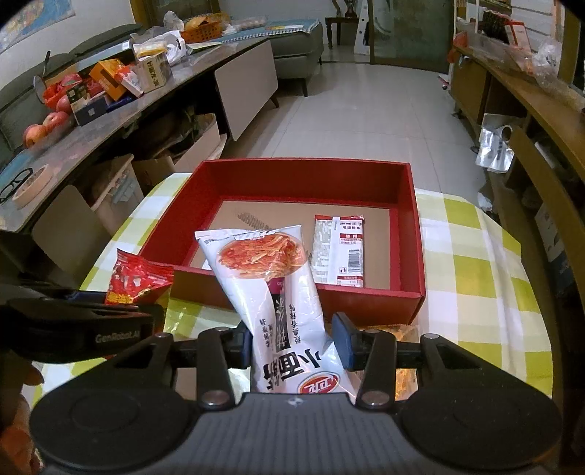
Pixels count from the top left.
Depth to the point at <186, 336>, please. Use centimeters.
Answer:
27.5 cm
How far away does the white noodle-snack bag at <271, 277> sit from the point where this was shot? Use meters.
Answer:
0.130 m
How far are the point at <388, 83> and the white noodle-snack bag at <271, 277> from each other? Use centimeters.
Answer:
183.7 cm
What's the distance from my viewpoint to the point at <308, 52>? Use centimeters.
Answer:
112.2 cm
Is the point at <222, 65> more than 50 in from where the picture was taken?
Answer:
no
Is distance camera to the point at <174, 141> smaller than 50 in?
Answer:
yes
